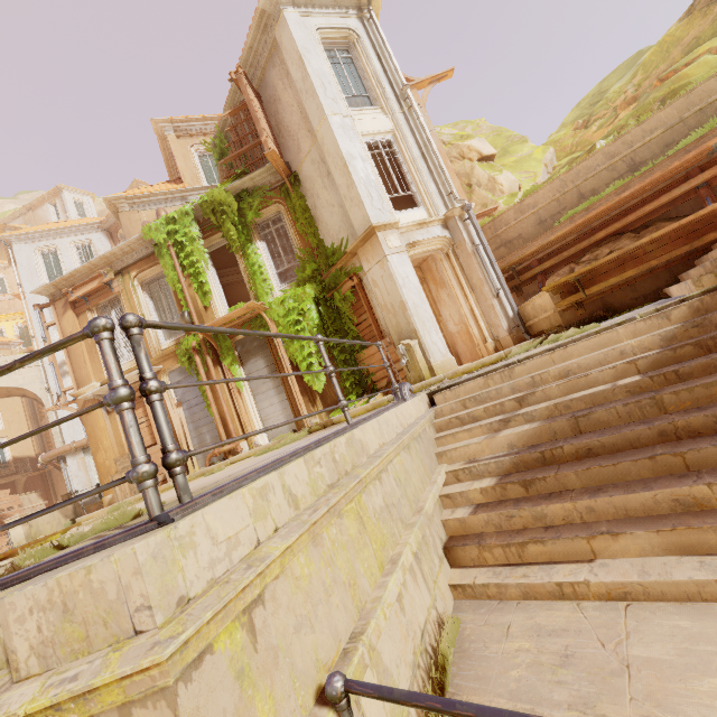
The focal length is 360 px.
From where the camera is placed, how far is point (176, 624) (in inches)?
48.9

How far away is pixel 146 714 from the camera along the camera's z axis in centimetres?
113

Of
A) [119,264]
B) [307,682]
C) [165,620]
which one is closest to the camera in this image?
[165,620]

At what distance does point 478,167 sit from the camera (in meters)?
15.7

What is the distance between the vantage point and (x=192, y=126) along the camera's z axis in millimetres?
18516

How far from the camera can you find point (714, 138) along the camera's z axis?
755 centimetres

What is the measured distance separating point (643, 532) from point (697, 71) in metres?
20.7

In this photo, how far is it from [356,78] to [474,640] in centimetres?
1492

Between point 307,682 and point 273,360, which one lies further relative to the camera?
point 273,360

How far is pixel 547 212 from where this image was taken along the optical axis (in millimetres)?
11750

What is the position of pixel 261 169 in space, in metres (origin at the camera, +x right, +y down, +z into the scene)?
(-3.38, -6.58, 12.50)

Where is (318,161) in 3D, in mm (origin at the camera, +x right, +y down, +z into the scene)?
(-1284, -6346, 11570)

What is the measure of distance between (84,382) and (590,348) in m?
16.6

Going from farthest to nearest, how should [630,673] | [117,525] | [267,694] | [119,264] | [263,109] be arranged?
[119,264]
[263,109]
[117,525]
[630,673]
[267,694]

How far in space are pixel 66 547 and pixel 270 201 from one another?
12.4m

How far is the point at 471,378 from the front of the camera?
6094 millimetres

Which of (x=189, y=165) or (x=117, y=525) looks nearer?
(x=117, y=525)

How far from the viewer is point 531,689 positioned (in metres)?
2.32

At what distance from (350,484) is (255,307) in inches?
397

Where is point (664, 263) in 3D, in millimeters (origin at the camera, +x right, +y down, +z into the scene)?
(6140, -1897, 7184)

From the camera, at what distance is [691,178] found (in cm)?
850

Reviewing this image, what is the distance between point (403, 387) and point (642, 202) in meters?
8.96

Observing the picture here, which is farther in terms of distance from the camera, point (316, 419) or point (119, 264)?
point (119, 264)
